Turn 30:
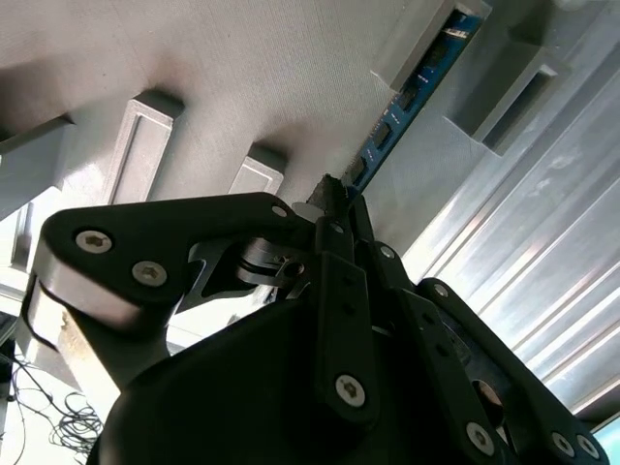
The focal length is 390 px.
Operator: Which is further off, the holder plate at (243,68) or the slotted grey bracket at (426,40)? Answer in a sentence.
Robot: As for the holder plate at (243,68) and the slotted grey bracket at (426,40), the farther away is the holder plate.
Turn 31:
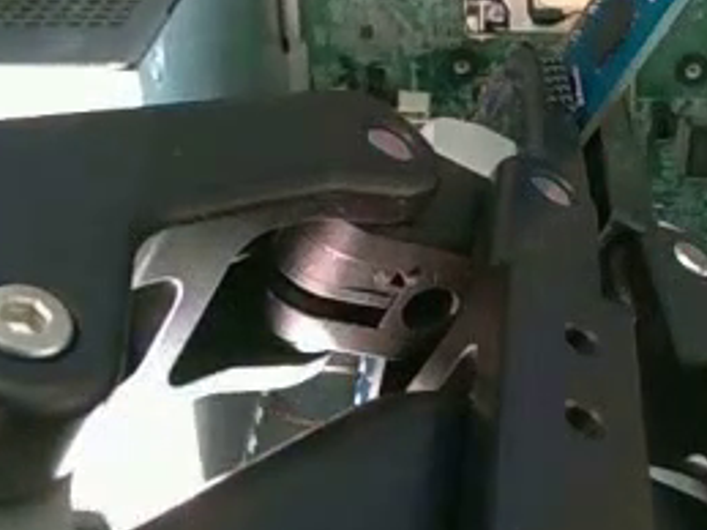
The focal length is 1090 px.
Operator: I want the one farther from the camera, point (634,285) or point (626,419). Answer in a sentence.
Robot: For point (634,285) versus point (626,419), the deeper object is point (634,285).
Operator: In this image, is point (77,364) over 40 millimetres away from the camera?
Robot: yep
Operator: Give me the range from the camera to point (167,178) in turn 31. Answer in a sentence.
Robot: The estimated depth of point (167,178) in turn 31 from the camera is 97 millimetres.
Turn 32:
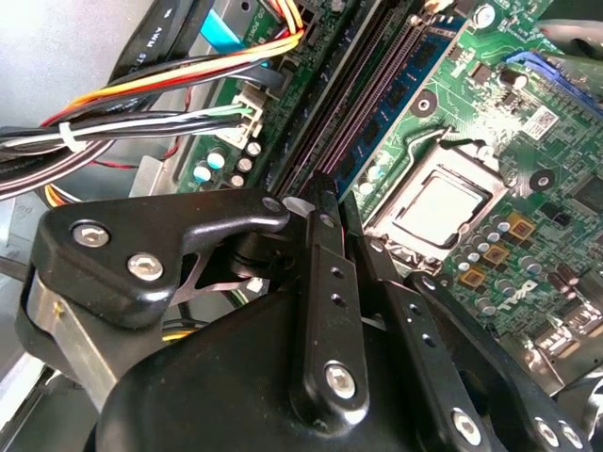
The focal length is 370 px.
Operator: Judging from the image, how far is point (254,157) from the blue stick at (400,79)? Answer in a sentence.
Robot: The actual distance between point (254,157) and the blue stick at (400,79) is close to 69 millimetres.
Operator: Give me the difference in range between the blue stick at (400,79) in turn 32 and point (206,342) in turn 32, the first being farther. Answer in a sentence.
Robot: The extra depth of the blue stick at (400,79) in turn 32 over point (206,342) in turn 32 is 80 millimetres.
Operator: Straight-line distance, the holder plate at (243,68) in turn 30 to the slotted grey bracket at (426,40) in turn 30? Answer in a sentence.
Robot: A straight line from the holder plate at (243,68) in turn 30 to the slotted grey bracket at (426,40) in turn 30 would be 68 millimetres long.
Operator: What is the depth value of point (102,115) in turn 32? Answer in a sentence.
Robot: Seen from the camera, point (102,115) in turn 32 lies at a depth of 115 millimetres.
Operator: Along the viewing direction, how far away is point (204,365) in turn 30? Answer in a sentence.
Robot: The distance from the camera to point (204,365) in turn 30 comes out to 67 millimetres.
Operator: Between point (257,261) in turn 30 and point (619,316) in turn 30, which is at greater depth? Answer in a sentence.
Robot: For point (257,261) in turn 30 versus point (619,316) in turn 30, the deeper object is point (619,316) in turn 30.
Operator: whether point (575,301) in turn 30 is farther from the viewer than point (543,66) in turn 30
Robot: yep
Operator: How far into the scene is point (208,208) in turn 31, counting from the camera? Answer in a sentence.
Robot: Point (208,208) in turn 31 appears at a camera distance of 97 millimetres.
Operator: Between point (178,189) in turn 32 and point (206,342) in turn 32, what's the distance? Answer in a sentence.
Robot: Measured point to point, point (178,189) in turn 32 and point (206,342) in turn 32 are 132 millimetres apart.
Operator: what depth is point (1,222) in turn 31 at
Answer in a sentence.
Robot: Along the camera's viewing axis, point (1,222) in turn 31 is 85 millimetres out.
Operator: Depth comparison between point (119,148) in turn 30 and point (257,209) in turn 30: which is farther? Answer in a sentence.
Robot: Of the pair point (119,148) in turn 30 and point (257,209) in turn 30, the one farther out is point (119,148) in turn 30.
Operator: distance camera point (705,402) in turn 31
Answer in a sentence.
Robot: Point (705,402) in turn 31 sits 101 millimetres from the camera.
